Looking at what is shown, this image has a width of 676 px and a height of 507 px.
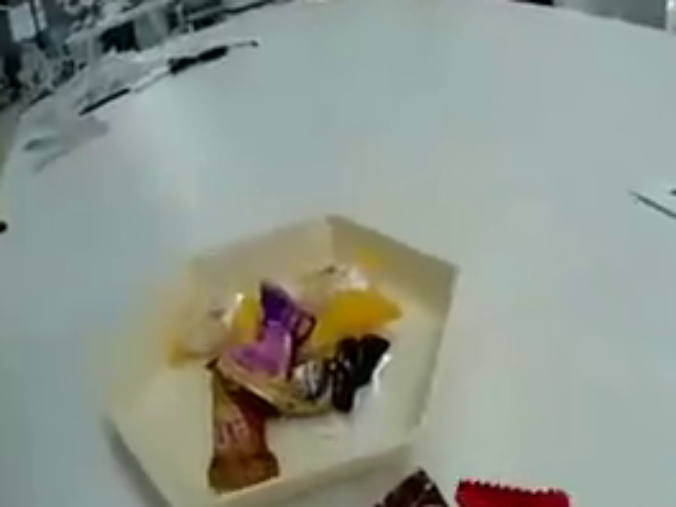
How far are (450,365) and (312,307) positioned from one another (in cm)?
8.8

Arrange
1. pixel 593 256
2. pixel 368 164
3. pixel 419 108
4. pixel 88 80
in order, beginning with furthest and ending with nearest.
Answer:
pixel 88 80, pixel 419 108, pixel 368 164, pixel 593 256

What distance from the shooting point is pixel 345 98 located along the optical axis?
69.8 cm

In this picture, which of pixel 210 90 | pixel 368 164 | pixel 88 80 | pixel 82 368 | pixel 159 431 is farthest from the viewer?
pixel 88 80

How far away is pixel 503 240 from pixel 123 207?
0.417 metres

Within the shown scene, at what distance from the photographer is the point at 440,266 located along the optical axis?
0.306 meters

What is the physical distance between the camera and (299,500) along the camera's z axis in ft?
0.783

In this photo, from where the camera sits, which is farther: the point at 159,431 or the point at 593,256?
the point at 593,256

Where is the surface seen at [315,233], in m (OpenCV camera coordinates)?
(-0.016, -0.014, 0.376)

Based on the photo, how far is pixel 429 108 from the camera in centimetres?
61.1

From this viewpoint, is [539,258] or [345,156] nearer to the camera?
[539,258]

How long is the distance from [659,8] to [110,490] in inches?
140.12

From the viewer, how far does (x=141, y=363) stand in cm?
31.6

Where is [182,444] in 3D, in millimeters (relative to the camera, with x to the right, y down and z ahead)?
(-91, 99, 277)

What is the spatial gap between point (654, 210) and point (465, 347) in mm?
208

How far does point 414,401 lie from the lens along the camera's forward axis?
25.9 cm

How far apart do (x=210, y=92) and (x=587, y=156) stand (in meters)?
0.648

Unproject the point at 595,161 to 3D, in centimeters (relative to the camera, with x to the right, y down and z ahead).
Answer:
(22.6, -8.9, 44.4)

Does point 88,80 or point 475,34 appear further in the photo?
point 88,80

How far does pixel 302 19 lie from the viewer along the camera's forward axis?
1371 mm

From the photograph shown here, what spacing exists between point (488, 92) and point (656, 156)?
0.811 feet

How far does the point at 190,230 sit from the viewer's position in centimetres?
48.6

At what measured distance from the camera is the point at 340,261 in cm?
37.1
